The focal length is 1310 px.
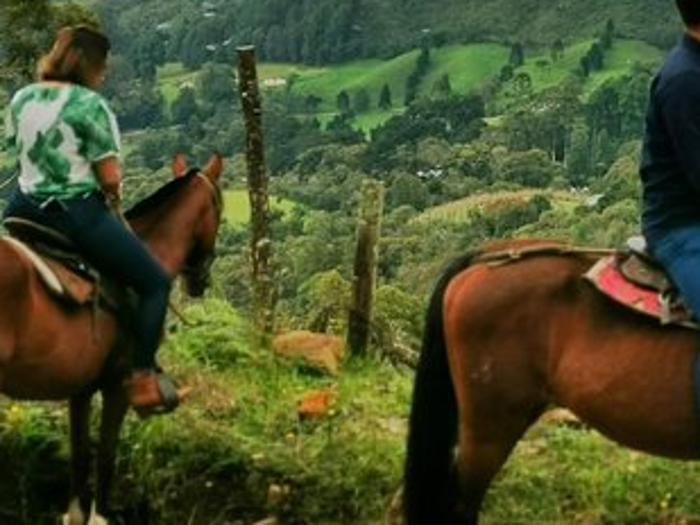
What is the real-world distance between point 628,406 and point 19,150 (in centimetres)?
352

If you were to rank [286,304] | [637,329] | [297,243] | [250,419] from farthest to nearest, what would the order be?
[297,243] > [286,304] > [250,419] > [637,329]

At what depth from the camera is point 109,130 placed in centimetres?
708

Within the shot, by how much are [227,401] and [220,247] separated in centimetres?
4425

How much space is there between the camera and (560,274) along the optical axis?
572cm

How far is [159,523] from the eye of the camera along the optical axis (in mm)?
7971

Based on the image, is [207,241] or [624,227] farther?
[624,227]

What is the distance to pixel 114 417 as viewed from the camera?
7500 millimetres

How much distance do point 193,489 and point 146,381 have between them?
1110 millimetres

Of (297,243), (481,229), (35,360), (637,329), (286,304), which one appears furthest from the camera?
(481,229)

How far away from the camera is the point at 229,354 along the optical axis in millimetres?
9938

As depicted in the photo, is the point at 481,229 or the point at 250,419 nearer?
the point at 250,419

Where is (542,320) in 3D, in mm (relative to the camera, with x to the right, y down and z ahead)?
(835, 252, 5681)

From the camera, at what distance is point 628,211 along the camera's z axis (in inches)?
2504

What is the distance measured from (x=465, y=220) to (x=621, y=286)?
73765 millimetres

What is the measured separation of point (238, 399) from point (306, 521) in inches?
54.1

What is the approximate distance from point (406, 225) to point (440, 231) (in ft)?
15.9

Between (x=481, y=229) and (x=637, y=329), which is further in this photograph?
(x=481, y=229)

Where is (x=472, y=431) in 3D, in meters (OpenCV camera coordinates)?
(0.54, 0.74, 5.78)

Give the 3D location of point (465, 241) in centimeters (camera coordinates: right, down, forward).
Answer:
(580, -107, 6587)

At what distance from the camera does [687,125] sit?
17.4 feet

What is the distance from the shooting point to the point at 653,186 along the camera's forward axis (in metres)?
5.53

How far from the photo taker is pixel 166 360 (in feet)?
31.2
